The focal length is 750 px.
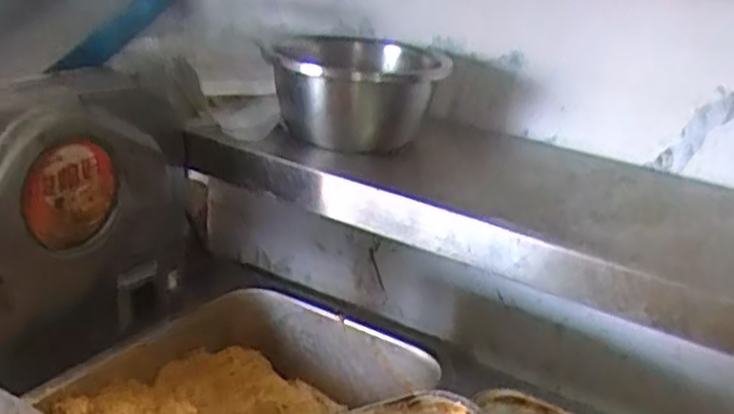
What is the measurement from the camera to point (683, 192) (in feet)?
2.491

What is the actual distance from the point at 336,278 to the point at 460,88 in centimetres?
35.8

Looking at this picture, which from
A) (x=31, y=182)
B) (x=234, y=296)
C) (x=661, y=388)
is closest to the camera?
(x=31, y=182)

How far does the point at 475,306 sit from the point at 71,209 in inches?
21.23

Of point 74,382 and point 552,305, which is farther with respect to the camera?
point 552,305

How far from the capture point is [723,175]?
2.589 ft

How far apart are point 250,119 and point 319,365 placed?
0.301m

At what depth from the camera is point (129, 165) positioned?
2.425 ft

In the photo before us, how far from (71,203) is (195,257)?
0.500 metres

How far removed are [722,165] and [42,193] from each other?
0.661 meters

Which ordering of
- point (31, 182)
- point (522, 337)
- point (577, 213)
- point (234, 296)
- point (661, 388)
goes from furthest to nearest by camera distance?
point (522, 337) > point (661, 388) > point (234, 296) > point (577, 213) > point (31, 182)

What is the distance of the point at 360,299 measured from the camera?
1.082m

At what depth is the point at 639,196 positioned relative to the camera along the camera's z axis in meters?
0.726

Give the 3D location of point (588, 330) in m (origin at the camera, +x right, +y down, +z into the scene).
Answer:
(0.272, 0.152, 0.921)

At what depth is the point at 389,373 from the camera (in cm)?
73.6

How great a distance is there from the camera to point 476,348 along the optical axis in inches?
39.68

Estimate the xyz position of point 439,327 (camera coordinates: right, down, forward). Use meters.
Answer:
(0.101, 0.167, 1.038)

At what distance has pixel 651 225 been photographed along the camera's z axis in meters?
0.657

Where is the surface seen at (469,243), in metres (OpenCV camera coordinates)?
(0.087, 0.031, 0.639)

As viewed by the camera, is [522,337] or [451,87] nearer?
[451,87]

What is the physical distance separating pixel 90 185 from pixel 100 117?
59mm

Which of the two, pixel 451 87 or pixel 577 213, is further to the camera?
pixel 451 87

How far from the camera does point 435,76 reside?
2.541ft
